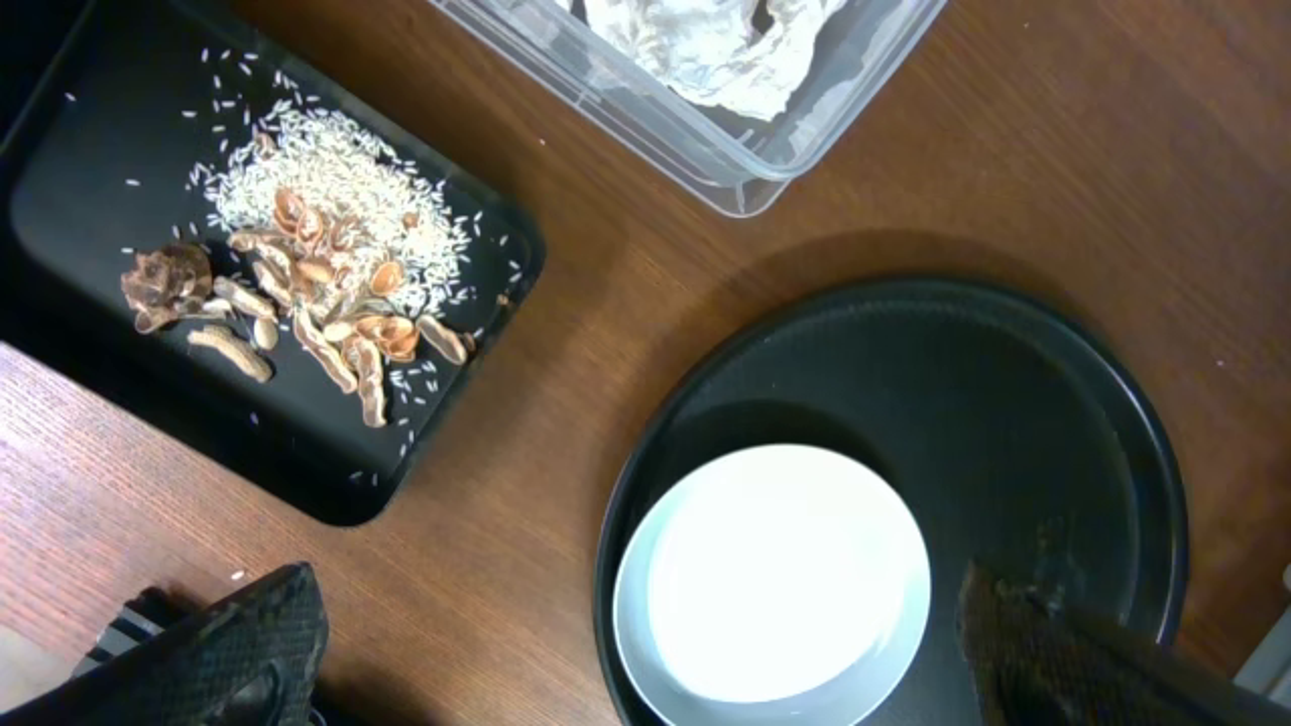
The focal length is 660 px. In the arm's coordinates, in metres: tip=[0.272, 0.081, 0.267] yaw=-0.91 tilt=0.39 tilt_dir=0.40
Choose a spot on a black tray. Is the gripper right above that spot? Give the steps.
Black tray: at (101, 140)
Going straight down, the gripper lands at: (594, 383)
Gap right in the picture ≈ -0.250 m
Gap up in the picture ≈ 0.125 m
Picture right, in the arm's axes = (cos(yaw), sin(yaw)) = (cos(-0.91), sin(-0.91)) = (0.614, -0.790)
Picture up, in the arm's axes = (-sin(yaw), cos(yaw)) = (0.790, 0.614)
Move = gap right · picture right + gap up · picture up = -0.250 · (0.614, -0.790) + 0.125 · (0.790, 0.614) = (-0.055, 0.274) m
New position = tip + move = (0.272, 0.081) + (-0.055, 0.274) = (0.217, 0.355) m
Distance to move = √((-0.055)² + 0.274²) = 0.279 m
Lined up (within 0.02 m)? 0.279 ≥ 0.02, so no
